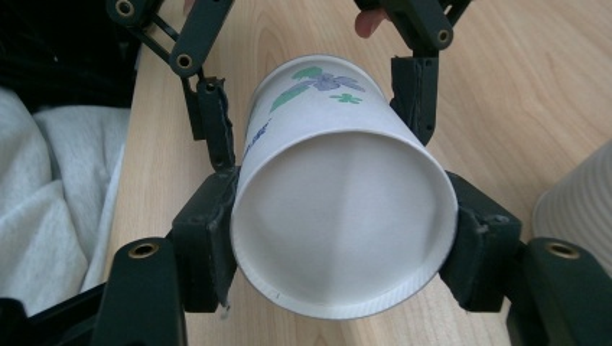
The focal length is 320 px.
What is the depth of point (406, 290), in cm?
7.8
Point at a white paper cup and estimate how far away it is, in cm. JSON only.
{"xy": [345, 212], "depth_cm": 7.4}
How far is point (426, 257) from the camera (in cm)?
7.8
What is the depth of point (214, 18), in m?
0.107
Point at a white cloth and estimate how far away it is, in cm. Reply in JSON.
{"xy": [62, 144], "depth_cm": 25.7}
